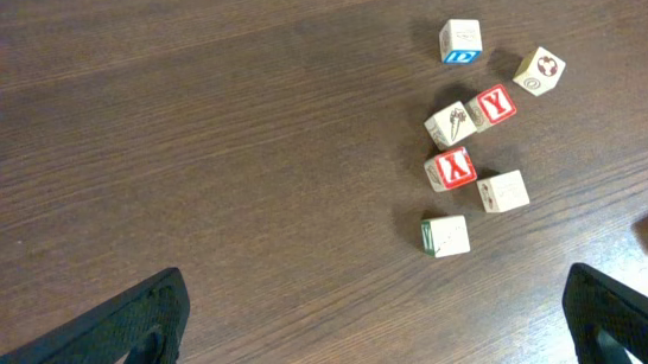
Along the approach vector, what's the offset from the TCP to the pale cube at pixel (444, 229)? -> 19 cm.
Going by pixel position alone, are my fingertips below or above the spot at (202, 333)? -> Above.
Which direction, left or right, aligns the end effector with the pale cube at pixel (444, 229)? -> Right.
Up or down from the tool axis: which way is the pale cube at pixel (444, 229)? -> Down.
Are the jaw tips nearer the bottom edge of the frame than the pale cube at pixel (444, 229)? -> Yes.
